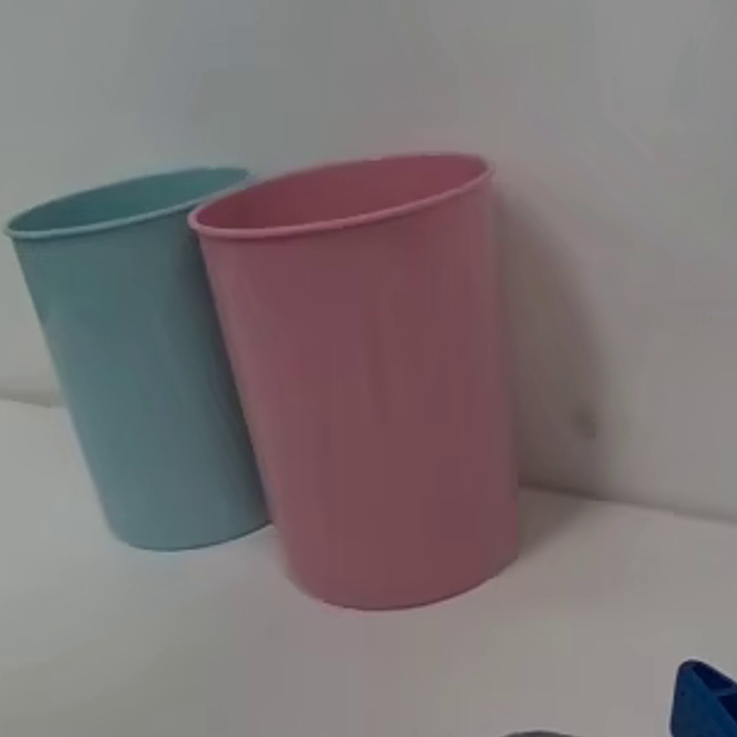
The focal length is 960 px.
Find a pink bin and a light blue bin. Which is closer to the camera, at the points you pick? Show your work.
Pink bin: at (366, 344), depth ≈ 46.9 cm
Light blue bin: at (122, 302), depth ≈ 56.0 cm
Depths: 46.9 < 56.0
Answer: pink bin
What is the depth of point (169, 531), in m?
0.63
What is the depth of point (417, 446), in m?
0.50
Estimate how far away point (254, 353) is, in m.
0.50
